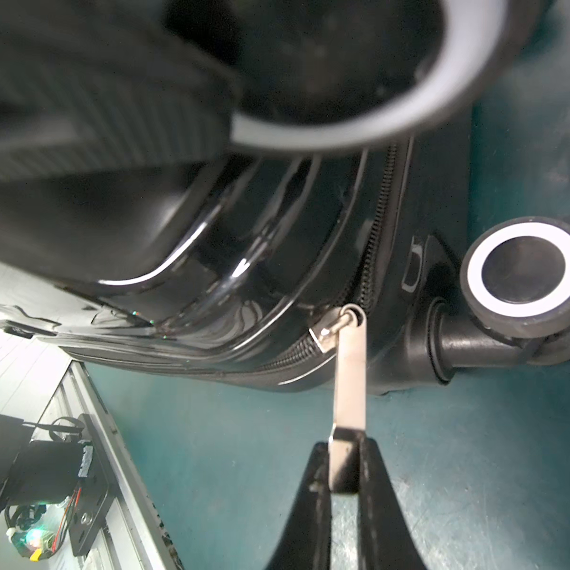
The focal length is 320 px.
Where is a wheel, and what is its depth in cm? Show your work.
Pixel: (530, 288)
Edge pixels: (523, 217), (533, 337)
Size in the image = √((533 − 523)² + (337 − 217)²) = 120 px
True size ≈ 4.6 cm
Depth = focal length × true size / size in the image = 320 × 4.6 / 120 = 12.3 cm
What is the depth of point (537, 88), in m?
0.239
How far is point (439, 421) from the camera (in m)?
0.187
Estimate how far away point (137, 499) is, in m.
0.328
